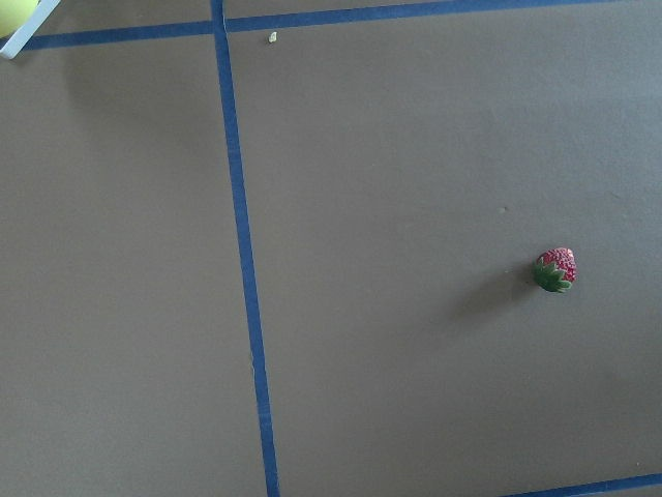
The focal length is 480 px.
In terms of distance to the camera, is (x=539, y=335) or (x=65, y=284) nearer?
(x=65, y=284)

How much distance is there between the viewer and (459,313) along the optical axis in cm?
38.0

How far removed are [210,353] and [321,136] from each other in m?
0.186

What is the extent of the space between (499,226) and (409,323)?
104 millimetres

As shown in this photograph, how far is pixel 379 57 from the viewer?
14.32 inches

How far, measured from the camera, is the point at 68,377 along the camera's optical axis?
36.4 centimetres

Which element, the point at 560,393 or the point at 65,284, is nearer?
the point at 65,284

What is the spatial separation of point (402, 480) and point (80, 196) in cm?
33.3

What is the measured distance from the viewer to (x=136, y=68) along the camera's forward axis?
13.93 inches

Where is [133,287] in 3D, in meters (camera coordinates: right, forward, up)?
(-0.149, 0.363, -0.027)

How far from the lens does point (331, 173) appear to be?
0.367 m

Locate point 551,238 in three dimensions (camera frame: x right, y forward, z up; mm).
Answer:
(174, 381, 10)

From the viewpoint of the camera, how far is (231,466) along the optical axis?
0.376m

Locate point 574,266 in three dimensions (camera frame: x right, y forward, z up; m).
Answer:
(0.182, 0.359, -0.011)

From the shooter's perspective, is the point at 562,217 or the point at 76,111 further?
the point at 562,217

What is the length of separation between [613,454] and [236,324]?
0.326m

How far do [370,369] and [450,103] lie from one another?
21.5 cm

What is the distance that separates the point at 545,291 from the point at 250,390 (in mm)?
245

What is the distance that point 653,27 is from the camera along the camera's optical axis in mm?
375

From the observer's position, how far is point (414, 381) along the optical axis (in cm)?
38.1

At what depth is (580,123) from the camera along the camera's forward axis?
0.376 m
